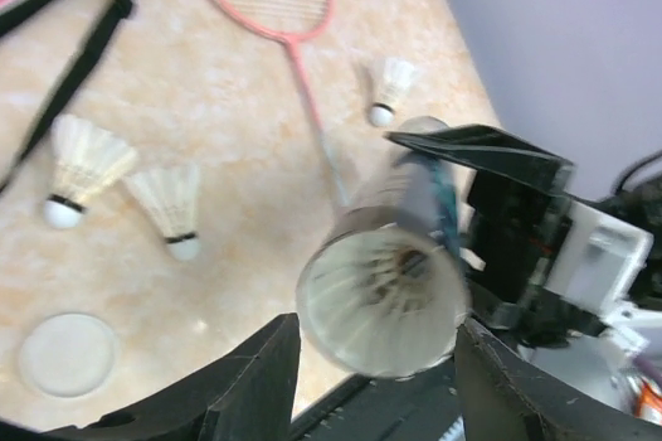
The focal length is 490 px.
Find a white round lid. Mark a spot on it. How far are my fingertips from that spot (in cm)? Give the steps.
Where the fingertips would meet: at (374, 331), depth ≈ 14.9 cm
White round lid: at (69, 354), depth ≈ 38.2 cm
Ahead = object depth - fingertip depth = 38.2 - 14.9 = 23.3 cm
Right of the fingertips ≈ -23.8 cm
Down from the fingertips ≈ 4.9 cm
Distance = √(ahead² + right² + down²) = √(23.3² + (-23.8)² + 4.9²) = 33.7 cm
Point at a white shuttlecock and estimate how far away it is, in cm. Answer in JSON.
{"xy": [92, 156], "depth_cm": 37.9}
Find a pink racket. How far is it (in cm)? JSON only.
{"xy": [282, 3], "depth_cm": 58.5}
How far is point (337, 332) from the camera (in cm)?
20.4
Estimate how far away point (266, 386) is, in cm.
10.8
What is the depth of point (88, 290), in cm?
39.9
